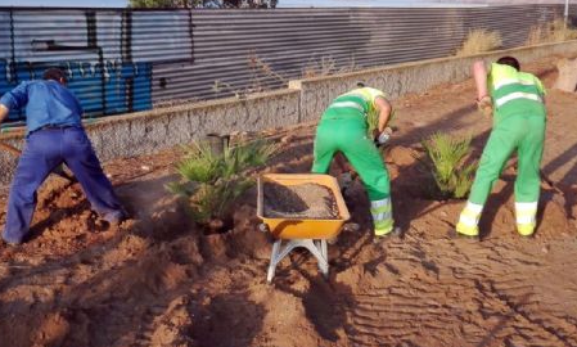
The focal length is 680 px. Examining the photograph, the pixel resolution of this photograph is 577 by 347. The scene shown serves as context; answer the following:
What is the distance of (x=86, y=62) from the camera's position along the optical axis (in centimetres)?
849

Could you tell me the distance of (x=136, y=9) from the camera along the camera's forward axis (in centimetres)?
895

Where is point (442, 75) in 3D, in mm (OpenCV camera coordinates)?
(3121, -1996, 13915)

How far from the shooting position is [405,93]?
1284cm

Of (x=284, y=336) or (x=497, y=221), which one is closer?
(x=284, y=336)

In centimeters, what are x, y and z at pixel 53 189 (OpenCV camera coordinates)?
(-211, 14, 601)

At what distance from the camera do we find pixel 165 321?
412 cm

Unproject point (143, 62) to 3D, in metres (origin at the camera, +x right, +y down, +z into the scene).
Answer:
(-1.99, -1.52, 9.21)

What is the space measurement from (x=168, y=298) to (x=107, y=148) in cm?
342

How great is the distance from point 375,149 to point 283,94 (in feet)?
14.5

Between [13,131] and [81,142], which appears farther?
[13,131]

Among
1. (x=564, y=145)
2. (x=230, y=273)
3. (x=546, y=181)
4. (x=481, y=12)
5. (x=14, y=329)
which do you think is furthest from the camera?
(x=481, y=12)

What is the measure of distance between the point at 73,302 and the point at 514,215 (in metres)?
4.03

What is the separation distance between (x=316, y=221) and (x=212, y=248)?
3.82 feet

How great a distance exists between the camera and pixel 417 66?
1298 centimetres

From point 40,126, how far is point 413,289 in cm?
309

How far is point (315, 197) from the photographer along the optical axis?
524cm

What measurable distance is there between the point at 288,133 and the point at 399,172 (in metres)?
2.36

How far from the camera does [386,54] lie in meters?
14.0

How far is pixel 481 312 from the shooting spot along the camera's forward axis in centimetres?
462

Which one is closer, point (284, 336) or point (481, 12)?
point (284, 336)

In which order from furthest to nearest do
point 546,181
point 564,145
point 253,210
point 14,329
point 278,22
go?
point 278,22, point 564,145, point 546,181, point 253,210, point 14,329

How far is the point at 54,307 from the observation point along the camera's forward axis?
13.9 ft
